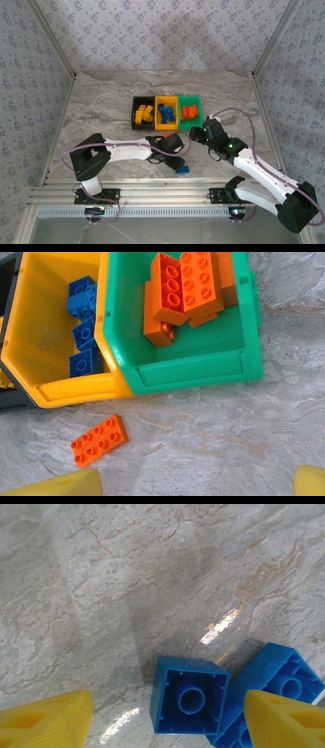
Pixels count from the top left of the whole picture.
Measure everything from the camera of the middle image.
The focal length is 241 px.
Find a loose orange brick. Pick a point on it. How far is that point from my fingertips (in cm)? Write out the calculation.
Where the fingertips would meet: at (197, 478), depth ~ 9.3 cm
Loose orange brick: at (99, 440), depth ~ 25.3 cm
Ahead = object depth - fingertip depth = 25.3 - 9.3 = 16.0 cm
Right of the fingertips ~ -10.2 cm
Down from the fingertips ~ 2.0 cm
Straight-line distance = sqrt(ahead**2 + right**2 + down**2) = sqrt(16.0**2 + (-10.2)**2 + 2.0**2) = 19.1 cm
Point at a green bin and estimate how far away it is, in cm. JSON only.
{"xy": [194, 370], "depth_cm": 20.4}
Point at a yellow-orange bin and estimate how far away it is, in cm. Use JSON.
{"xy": [65, 392], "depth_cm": 24.8}
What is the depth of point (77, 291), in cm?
30.7
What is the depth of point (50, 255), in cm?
27.1
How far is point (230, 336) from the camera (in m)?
0.24
